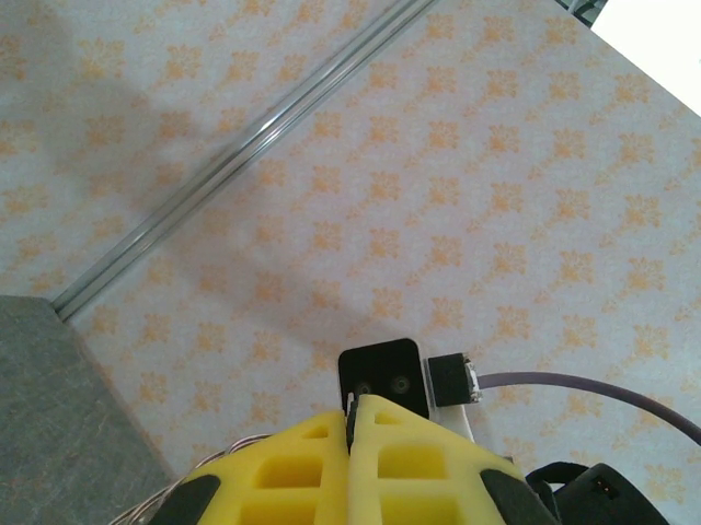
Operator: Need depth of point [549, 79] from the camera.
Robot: about 67 cm
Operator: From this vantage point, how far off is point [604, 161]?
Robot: about 64 cm
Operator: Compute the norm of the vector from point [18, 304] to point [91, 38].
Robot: about 41 cm
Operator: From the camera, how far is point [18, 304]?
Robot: about 62 cm
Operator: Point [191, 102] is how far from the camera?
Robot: about 57 cm
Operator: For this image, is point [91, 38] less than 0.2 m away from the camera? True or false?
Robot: false
